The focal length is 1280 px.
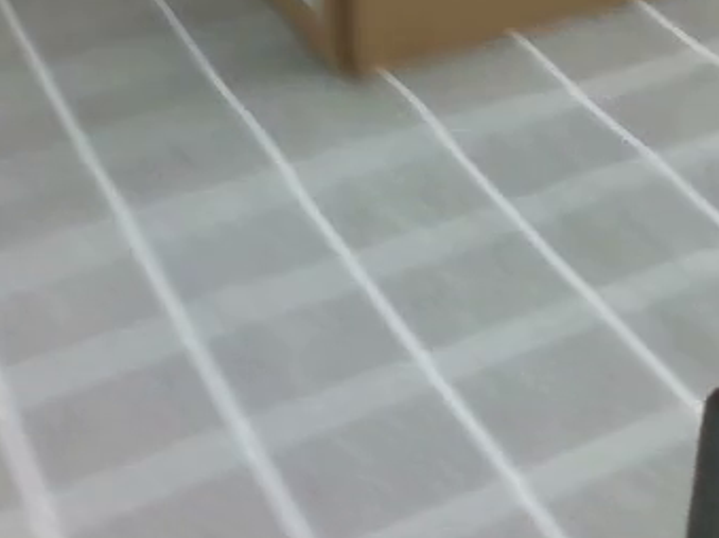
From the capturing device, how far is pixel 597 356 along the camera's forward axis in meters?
0.314

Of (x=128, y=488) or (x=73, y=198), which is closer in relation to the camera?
(x=128, y=488)

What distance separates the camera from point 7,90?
397 millimetres

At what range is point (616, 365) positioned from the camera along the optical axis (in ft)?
1.023

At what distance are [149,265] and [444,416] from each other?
9.1 centimetres

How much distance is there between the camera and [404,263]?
13.32 inches

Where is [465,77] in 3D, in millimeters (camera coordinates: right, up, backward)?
(33, 60, -400)

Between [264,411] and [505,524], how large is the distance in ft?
0.203

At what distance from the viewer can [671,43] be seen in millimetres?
414

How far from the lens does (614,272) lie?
33.5 centimetres

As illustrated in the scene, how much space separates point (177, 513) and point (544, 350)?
0.097 meters

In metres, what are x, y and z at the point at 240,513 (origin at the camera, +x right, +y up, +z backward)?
(-0.026, -0.053, -0.281)

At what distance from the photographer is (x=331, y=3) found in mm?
384

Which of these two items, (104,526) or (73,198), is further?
(73,198)

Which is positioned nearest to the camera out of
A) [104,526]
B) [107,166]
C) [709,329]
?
[104,526]

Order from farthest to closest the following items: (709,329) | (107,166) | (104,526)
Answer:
(107,166) > (709,329) > (104,526)

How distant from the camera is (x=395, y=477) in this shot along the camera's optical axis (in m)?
0.288

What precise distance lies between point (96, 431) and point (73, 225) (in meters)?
0.074

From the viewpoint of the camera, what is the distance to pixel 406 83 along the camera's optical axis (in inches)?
15.64

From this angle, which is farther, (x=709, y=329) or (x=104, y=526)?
(x=709, y=329)

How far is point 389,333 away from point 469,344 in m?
0.020

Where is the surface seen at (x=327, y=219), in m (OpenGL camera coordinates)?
(-0.009, 0.014, -0.351)

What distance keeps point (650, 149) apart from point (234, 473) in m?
0.161
